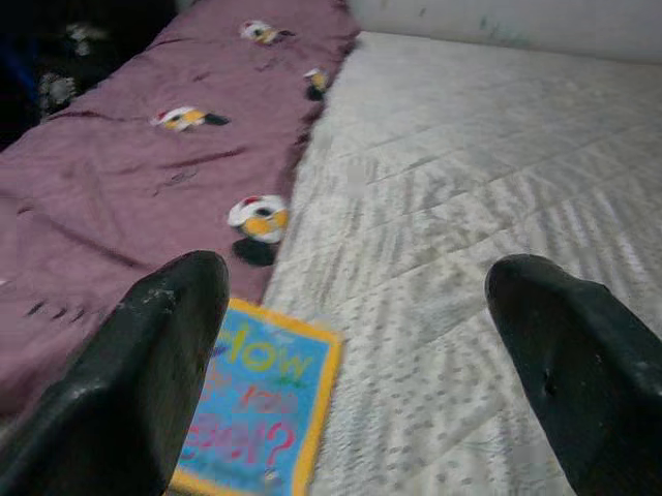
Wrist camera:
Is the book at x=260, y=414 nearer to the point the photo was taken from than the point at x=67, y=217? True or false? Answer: True
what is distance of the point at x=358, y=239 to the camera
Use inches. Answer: 22.7 in
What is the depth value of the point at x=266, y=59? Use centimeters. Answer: 96.4 cm
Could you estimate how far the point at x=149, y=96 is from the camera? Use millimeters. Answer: 821 mm
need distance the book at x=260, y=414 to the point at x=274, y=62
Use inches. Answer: 32.4 in
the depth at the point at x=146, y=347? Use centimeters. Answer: 6.1 cm
